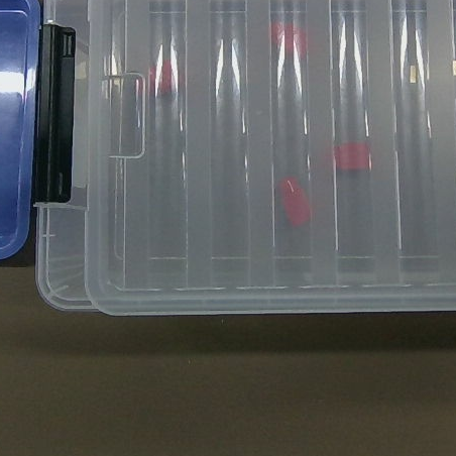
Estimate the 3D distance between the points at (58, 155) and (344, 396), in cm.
43.8
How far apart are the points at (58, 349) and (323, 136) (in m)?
0.426
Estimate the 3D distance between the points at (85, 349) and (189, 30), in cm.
41.1
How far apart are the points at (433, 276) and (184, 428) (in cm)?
36.5
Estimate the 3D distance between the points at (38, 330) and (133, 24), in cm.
39.9
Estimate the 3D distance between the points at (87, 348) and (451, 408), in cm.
43.9
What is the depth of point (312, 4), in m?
0.693
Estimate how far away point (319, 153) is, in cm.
68.2
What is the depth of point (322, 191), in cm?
67.8
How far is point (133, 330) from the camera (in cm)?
83.3
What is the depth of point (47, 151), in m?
0.685
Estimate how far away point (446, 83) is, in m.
0.684
